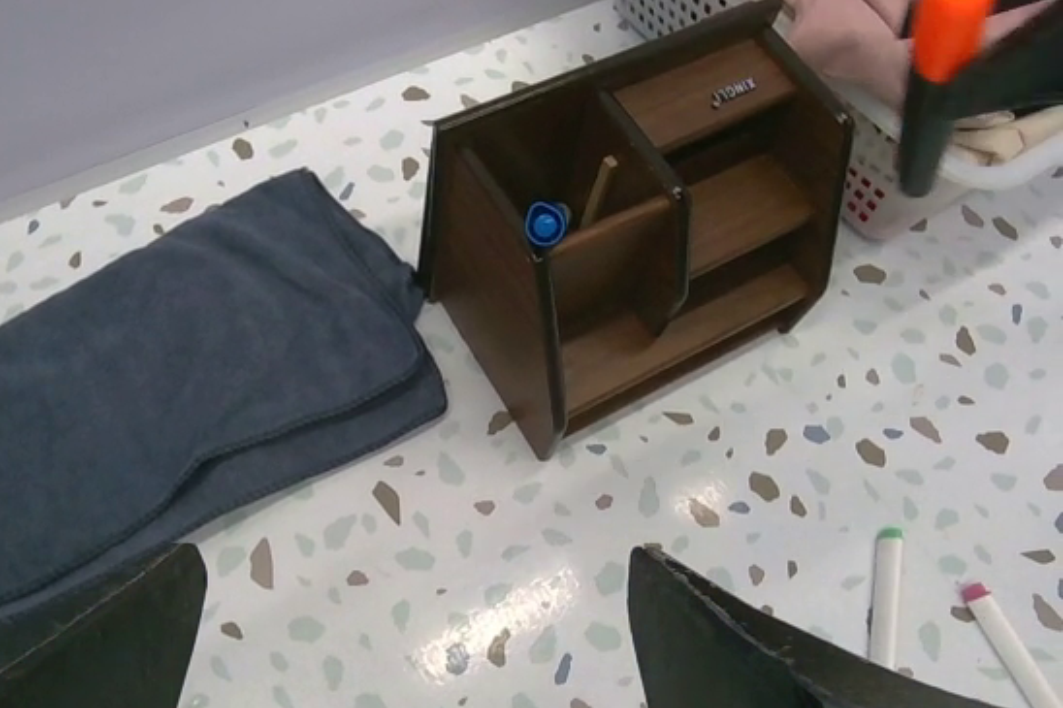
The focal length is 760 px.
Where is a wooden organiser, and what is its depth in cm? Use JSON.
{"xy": [501, 295], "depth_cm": 36.6}
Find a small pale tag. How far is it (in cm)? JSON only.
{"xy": [734, 94], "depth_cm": 36.8}
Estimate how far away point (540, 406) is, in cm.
38.6
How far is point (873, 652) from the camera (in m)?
0.387
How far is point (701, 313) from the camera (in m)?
0.418
